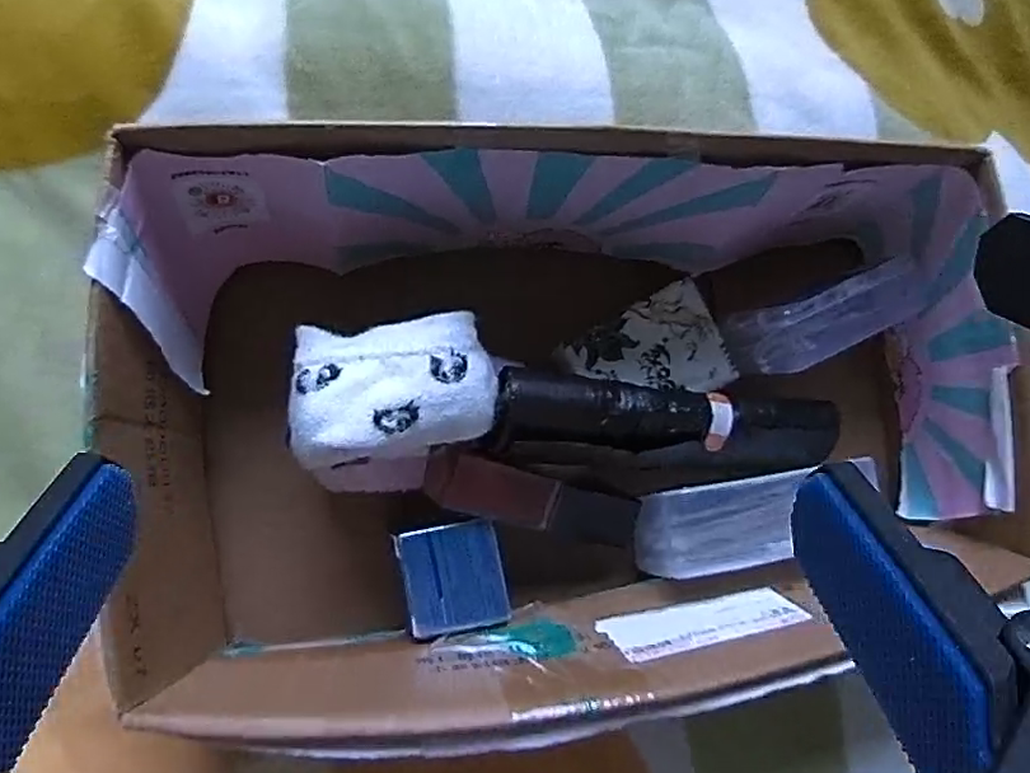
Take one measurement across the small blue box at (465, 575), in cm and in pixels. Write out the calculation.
Physical span ≈ 3.6 cm
Endpoints: (402, 588), (504, 568)
Span in the image = √((504 - 402)² + (588 - 568)²) = 104 px
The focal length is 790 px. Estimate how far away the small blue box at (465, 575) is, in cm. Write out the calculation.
Distance from the camera = focal length × physical span / span in the image = 790 × 3.6 / 104 = 27.3 cm
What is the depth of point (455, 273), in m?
0.306
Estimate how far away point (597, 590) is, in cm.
28.0
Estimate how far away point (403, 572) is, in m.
0.257
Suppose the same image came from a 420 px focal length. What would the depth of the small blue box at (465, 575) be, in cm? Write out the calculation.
Distance from the camera = focal length × physical span / span in the image = 420 × 3.6 / 104 = 14.5 cm
